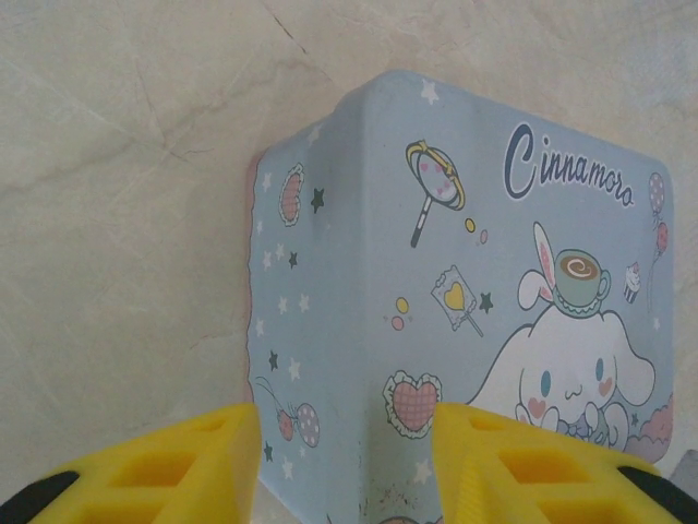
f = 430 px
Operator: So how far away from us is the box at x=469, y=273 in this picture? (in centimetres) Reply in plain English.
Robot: Close to 11.1 cm.
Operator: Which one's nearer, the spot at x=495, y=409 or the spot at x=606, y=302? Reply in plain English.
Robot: Should be the spot at x=495, y=409.
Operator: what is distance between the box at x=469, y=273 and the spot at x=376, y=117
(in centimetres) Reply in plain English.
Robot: Approximately 4.6 cm.
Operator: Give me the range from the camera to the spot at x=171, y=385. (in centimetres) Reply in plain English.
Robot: That's 14.1 cm.
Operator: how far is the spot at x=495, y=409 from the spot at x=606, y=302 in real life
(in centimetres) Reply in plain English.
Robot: Around 6.9 cm, point to point.
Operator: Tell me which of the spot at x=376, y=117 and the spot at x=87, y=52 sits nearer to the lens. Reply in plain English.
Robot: The closer one is the spot at x=376, y=117.
